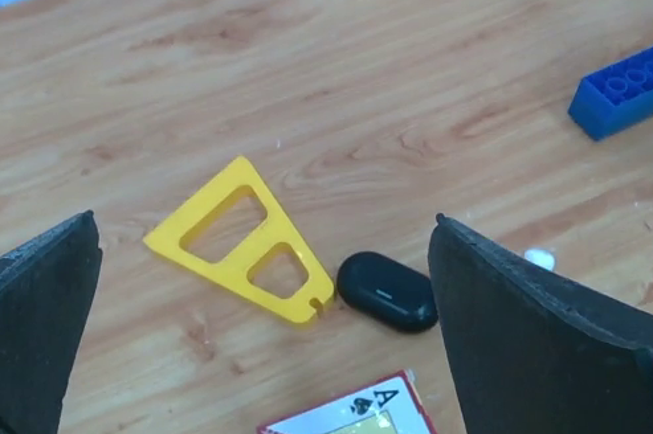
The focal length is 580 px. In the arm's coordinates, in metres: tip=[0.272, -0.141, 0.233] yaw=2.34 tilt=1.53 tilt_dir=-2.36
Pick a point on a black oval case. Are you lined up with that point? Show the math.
Black oval case: at (382, 287)
Spot straight below the gripper: (316, 413)
Offset right in the image ~ 0.043 m
Offset up in the image ~ 0.069 m
Image right, in the arm's axes = (cos(yaw), sin(yaw)) = (cos(2.34), sin(2.34)) = (-0.696, 0.718)
Image up, in the arm's axes = (-sin(yaw), cos(yaw)) = (-0.718, -0.696)
Move = offset right * image right + offset up * image up = 0.043 * (-0.696, 0.718) + 0.069 * (-0.718, -0.696) = (-0.079, -0.017) m
New position = tip + move = (0.272, -0.141) + (-0.079, -0.017) = (0.193, -0.158) m
Length of the move = sqrt((-0.079)**2 + (-0.017)**2) = 0.081 m
Lined up (within 0.02 m)? 0.081 >= 0.02, so no
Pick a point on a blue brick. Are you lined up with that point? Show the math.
Blue brick: at (628, 91)
Spot straight below the gripper: (316, 413)
Offset right in the image ~ 0.226 m
Offset up in the image ~ 0.197 m
Image right, in the arm's axes = (cos(yaw), sin(yaw)) = (cos(2.34), sin(2.34)) = (-0.696, 0.718)
Image up, in the arm's axes = (-sin(yaw), cos(yaw)) = (-0.718, -0.696)
Move = offset right * image right + offset up * image up = 0.226 * (-0.696, 0.718) + 0.197 * (-0.718, -0.696) = (-0.299, 0.025) m
New position = tip + move = (0.272, -0.141) + (-0.299, 0.025) = (-0.027, -0.116) m
Length of the move = sqrt((-0.299)**2 + 0.025**2) = 0.300 m
Lined up (within 0.02 m)? 0.300 >= 0.02, so no
